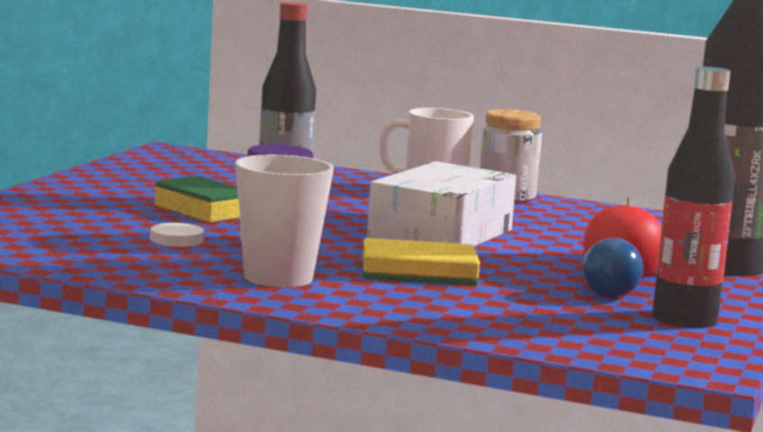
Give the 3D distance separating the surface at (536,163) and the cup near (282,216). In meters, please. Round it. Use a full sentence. The direct distance between the surface at (536,163) and the cup near (282,216) works out to 0.5 m.
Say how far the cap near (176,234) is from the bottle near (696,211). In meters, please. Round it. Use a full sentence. A string stretched from the cap near (176,234) to the bottle near (696,211) would measure 0.5 m.
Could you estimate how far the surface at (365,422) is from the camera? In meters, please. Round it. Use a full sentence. From the viewpoint of this photo, the surface at (365,422) is 2.4 m away.
